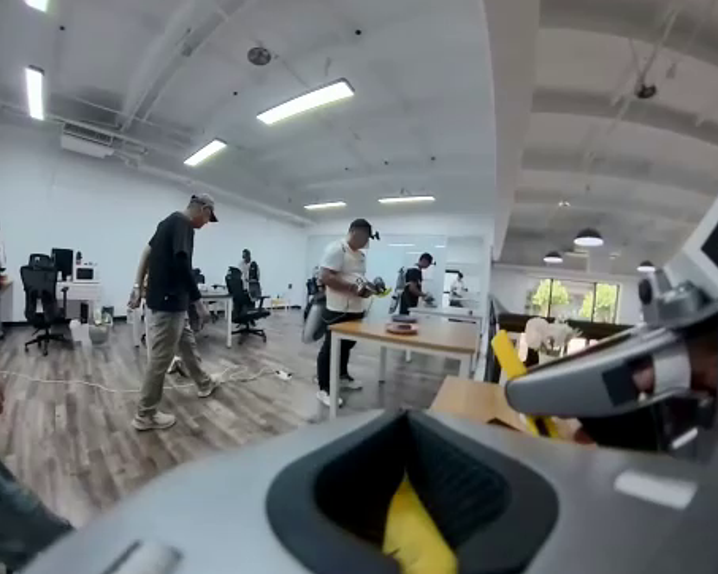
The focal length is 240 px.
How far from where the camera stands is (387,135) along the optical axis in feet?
11.77

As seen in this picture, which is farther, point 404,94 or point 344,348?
point 404,94

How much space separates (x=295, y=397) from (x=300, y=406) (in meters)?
0.17

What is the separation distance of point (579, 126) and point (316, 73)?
3563 millimetres

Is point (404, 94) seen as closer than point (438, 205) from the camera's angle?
Yes

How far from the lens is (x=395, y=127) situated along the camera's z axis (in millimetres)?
3343

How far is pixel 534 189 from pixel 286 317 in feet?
20.39

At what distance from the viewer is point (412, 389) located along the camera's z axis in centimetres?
225.2

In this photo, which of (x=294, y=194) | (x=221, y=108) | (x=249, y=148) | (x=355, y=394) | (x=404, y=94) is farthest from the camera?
(x=294, y=194)

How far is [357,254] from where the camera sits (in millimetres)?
1980

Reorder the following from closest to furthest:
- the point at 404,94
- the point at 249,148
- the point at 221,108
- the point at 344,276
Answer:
the point at 344,276, the point at 404,94, the point at 221,108, the point at 249,148

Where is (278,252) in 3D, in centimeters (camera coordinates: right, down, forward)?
(-208.8, -87.2, 610.0)

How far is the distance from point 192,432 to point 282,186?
220.13 inches

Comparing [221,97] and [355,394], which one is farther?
[221,97]

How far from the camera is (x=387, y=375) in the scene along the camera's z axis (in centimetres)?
261.6

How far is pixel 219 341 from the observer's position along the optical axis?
3.36 metres

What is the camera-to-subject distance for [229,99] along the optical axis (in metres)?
2.83

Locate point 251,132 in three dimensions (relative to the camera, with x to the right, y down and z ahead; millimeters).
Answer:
(-1961, -2677, 3698)

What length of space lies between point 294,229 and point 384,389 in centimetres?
533.9

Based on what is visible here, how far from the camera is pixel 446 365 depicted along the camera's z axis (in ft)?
9.69

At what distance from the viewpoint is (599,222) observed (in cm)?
394.7

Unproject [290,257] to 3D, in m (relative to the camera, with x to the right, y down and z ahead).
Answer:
(-1.834, -0.783, 6.392)

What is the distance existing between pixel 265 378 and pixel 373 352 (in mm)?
1575
